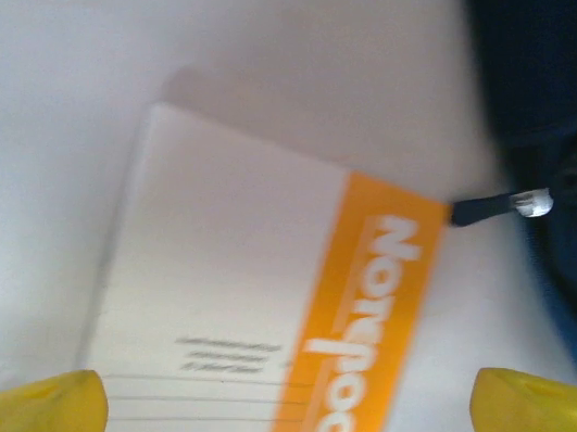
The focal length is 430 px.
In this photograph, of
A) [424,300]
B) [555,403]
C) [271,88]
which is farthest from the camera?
[424,300]

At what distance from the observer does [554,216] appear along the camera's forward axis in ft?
0.66

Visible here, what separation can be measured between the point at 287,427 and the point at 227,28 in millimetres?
157

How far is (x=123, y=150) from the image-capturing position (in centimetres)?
13.2

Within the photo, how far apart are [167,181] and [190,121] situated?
0.02 m

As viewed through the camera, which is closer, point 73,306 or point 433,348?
point 73,306

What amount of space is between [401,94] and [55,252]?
5.54 inches

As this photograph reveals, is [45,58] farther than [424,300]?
No

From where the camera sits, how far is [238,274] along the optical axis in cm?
15.6

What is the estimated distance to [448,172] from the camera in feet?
0.65

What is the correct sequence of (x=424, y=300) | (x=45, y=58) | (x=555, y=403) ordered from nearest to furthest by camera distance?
(x=555, y=403), (x=45, y=58), (x=424, y=300)

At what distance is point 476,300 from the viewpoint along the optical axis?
0.22 meters

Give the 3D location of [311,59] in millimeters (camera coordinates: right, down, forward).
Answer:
(8, -57, 156)

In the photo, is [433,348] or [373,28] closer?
[373,28]

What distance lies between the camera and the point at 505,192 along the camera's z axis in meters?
0.22

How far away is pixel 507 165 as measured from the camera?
20.7cm

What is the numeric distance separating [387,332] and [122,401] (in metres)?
0.12

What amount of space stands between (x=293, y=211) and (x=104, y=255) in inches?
2.70

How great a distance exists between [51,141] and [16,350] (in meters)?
0.06

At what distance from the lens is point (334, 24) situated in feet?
0.52

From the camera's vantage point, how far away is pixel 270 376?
17.0 centimetres

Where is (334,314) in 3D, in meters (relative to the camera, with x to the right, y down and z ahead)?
(0.019, 0.042, 0.180)

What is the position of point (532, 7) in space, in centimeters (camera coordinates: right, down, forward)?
(9.3, -8.0, 16.7)
